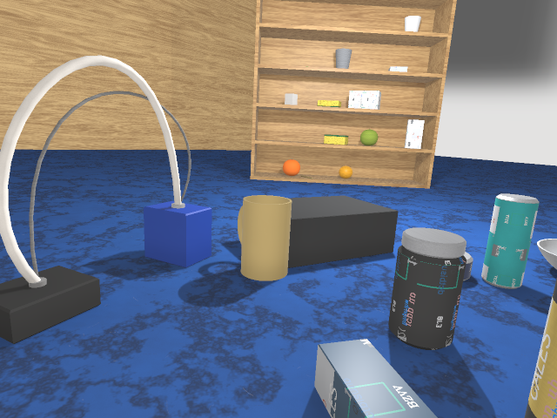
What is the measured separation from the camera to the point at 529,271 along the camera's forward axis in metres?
0.603

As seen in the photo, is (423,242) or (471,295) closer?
(423,242)

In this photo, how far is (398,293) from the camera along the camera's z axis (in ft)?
1.208

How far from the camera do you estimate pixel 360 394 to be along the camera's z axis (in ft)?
0.779

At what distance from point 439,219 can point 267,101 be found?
987mm

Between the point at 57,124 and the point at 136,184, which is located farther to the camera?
the point at 136,184

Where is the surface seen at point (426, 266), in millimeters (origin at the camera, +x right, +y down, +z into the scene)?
(141, 54, 340)

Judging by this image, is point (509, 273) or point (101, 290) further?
point (509, 273)

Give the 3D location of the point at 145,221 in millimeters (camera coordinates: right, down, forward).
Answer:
(-207, 20, 557)

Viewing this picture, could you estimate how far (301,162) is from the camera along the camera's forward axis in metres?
1.700

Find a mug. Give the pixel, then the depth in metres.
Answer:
(265,237), 0.493 metres

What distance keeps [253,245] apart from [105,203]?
24.08 inches

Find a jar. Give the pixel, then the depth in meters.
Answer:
(427,287), 0.343 meters

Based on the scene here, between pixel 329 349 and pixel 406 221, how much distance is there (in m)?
0.696

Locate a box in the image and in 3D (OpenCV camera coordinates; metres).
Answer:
(338, 230), at (0.100, 0.035, 0.589)

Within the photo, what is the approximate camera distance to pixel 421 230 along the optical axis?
1.244 ft

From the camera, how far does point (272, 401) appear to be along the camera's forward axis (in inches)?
11.10

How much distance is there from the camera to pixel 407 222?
90.6 centimetres

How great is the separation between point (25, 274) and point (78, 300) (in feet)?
0.189

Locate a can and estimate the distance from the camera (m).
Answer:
(509, 240), 0.509 m

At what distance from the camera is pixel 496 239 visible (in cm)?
52.2
